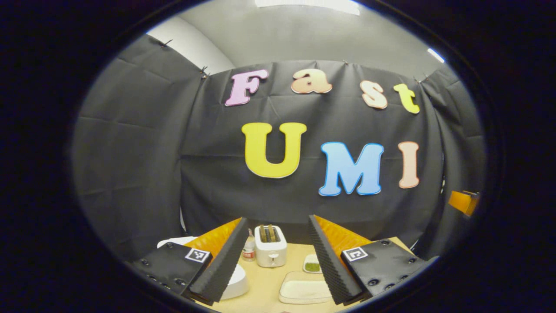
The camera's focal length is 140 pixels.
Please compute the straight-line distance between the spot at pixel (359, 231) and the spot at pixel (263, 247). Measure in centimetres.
48

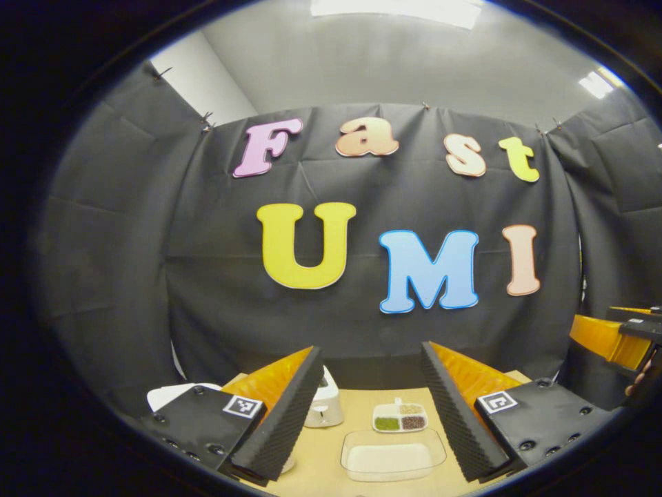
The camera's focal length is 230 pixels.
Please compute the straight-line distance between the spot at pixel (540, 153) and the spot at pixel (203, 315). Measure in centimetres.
178

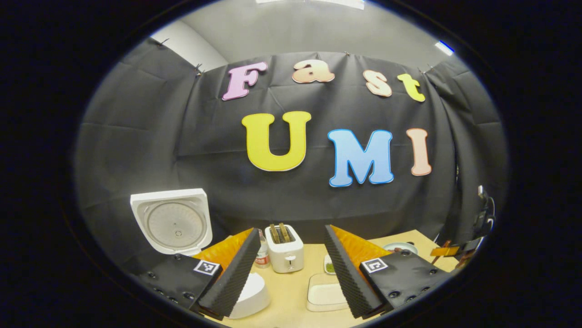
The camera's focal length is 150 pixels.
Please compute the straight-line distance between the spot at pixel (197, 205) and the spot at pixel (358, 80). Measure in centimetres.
106

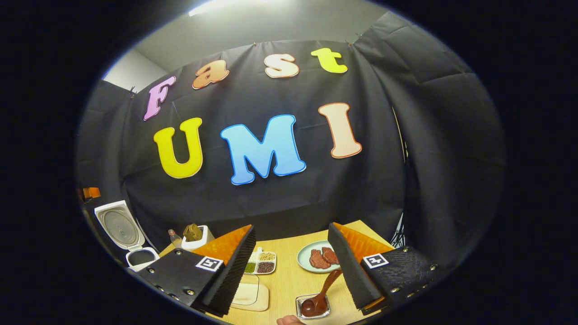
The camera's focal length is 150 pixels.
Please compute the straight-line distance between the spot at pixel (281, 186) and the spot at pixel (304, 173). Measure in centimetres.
12

